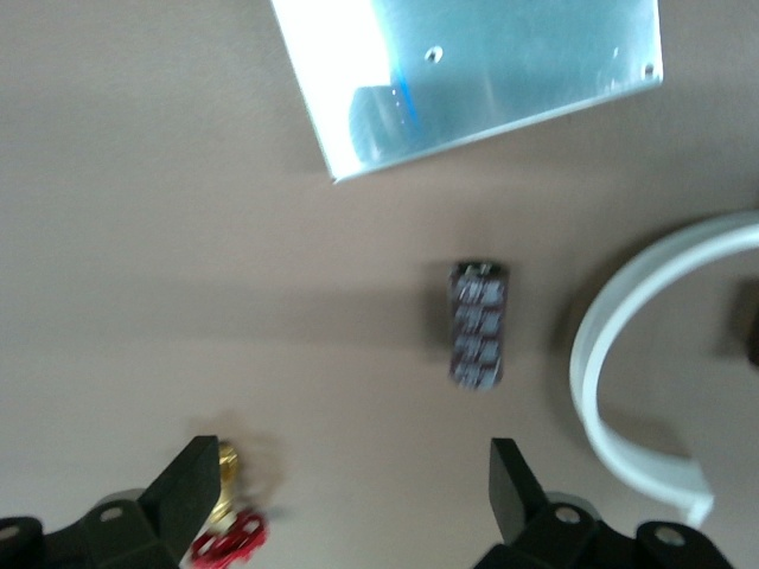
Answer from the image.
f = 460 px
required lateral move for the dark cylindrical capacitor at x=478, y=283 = right
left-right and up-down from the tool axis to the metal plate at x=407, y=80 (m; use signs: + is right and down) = (0.02, -0.14)
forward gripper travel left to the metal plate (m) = 0.02
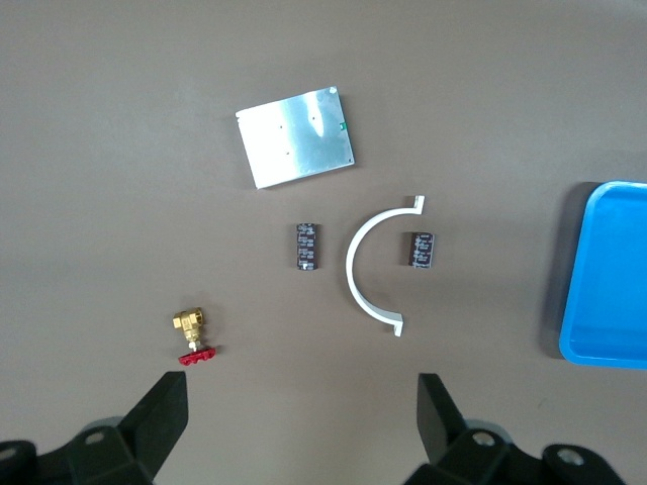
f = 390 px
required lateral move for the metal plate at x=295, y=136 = left
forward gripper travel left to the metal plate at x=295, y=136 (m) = 0.34
